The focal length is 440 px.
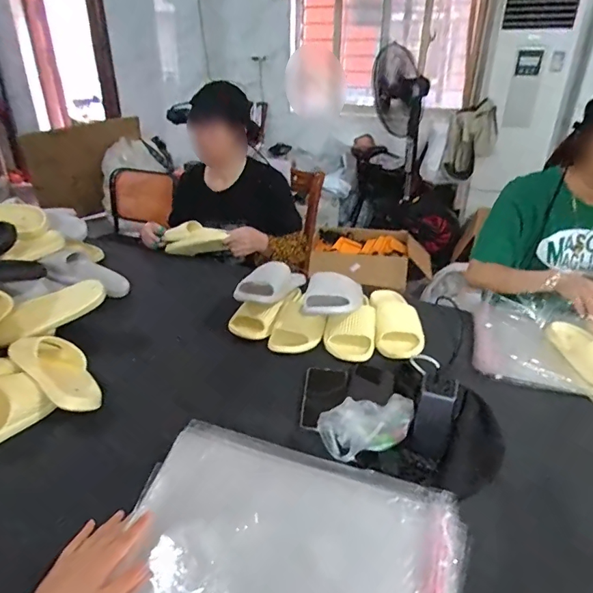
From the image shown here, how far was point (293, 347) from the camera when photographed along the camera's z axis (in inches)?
36.76

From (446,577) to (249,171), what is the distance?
1404mm

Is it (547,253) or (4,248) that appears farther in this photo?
(547,253)

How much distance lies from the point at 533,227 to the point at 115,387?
1088 mm

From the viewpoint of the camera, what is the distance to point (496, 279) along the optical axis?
1076mm

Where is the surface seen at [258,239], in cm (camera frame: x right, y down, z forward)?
(-11.4, -17.2, 133.3)

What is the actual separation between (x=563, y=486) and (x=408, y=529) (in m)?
0.332

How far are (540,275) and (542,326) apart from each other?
0.121m

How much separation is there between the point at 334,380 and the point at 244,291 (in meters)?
0.301

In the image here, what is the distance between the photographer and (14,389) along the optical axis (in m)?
0.751

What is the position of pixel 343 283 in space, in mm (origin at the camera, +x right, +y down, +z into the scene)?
(109, -31, 1014)

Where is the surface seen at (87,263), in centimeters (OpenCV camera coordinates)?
(-54.7, -8.7, 115.4)

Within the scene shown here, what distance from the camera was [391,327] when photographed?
94.5 cm

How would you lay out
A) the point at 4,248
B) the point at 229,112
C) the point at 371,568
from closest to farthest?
the point at 371,568 → the point at 4,248 → the point at 229,112

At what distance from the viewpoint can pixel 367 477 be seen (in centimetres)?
60.1

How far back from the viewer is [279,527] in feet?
1.752

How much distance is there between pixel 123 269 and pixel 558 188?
1.251m

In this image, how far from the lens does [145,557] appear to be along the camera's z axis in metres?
0.521

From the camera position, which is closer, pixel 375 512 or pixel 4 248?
pixel 375 512

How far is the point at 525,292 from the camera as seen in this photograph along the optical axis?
1.027m

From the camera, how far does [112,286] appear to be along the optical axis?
46.31 inches

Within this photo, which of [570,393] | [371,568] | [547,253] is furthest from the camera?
[547,253]
